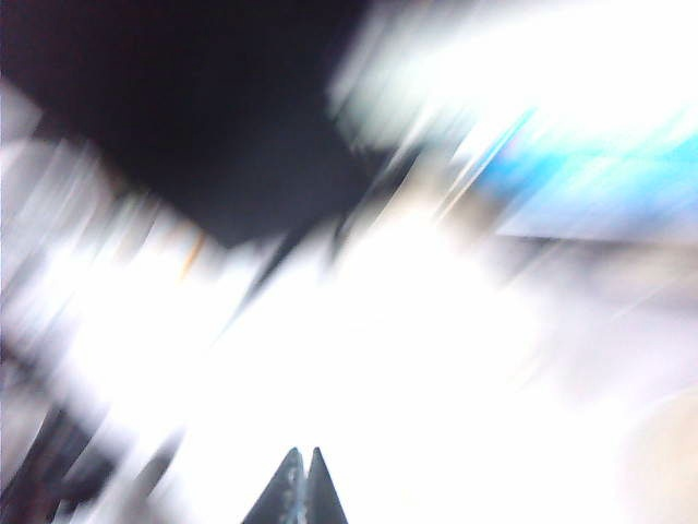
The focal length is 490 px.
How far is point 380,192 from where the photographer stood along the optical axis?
597 millimetres

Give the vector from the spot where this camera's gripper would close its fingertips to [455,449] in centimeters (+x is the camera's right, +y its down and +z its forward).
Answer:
(8.7, 11.0, 29.2)

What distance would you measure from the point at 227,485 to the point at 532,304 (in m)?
0.34

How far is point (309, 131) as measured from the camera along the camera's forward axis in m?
0.56

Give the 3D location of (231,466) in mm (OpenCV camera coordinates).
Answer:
(-124, 207, 501)

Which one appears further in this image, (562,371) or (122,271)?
(122,271)

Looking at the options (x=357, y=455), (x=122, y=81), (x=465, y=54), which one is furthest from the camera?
(x=465, y=54)

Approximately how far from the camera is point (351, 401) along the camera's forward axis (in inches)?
18.71

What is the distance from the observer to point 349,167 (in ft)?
1.93

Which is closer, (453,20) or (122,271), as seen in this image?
(453,20)

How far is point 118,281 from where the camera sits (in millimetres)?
890

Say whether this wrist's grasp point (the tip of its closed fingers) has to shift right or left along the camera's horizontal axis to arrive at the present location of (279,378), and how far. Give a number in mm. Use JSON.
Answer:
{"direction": "left", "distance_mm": 75}

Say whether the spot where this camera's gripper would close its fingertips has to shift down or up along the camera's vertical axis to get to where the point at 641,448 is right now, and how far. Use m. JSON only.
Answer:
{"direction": "down", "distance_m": 0.084}

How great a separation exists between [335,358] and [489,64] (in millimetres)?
401

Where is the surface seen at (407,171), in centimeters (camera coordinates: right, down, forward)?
(6.0, -10.2, 57.1)

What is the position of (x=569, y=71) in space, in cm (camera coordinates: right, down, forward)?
(21.8, -19.1, 50.6)

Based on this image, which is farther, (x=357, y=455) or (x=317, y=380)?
(x=317, y=380)

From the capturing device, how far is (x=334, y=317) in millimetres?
578

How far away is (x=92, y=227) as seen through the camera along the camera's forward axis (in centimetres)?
93.2

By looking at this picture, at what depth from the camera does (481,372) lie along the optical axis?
16.64 inches

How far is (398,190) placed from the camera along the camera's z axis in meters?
0.57

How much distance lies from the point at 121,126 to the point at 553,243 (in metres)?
0.47

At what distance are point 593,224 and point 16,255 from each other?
1022 millimetres

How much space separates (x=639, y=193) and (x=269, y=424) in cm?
39.7

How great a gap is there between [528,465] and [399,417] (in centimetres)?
11.8

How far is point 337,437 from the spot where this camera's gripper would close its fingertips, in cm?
38.0

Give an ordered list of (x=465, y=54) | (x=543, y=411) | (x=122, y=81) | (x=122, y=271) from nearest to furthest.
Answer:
(x=543, y=411), (x=122, y=81), (x=465, y=54), (x=122, y=271)
